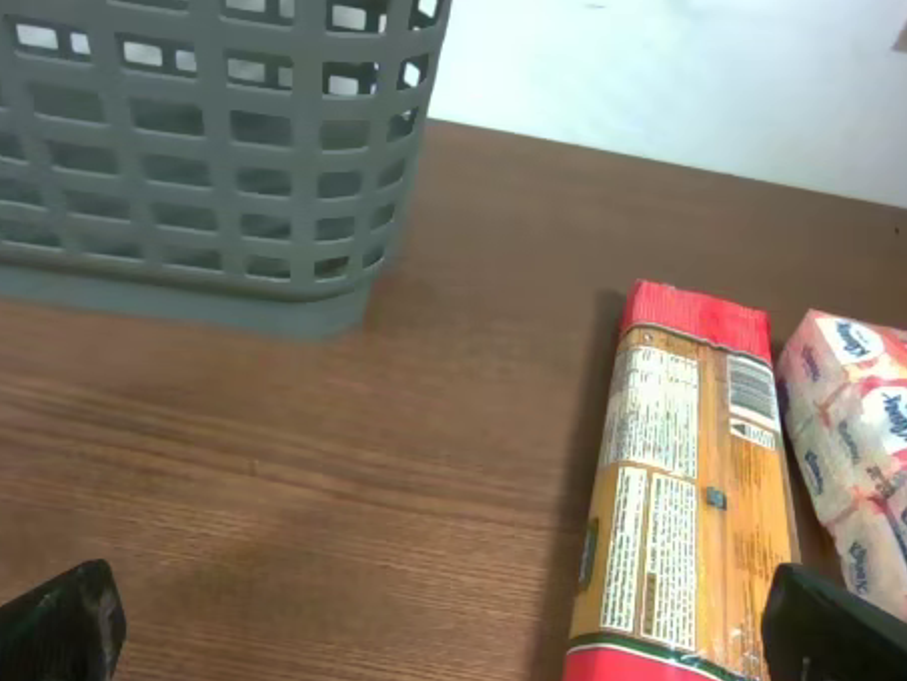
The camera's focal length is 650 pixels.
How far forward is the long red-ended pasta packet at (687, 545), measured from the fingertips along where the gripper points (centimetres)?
approx. 12.4 cm
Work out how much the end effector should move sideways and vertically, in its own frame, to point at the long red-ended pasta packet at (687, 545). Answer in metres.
right: 0.092 m / down: 0.097 m
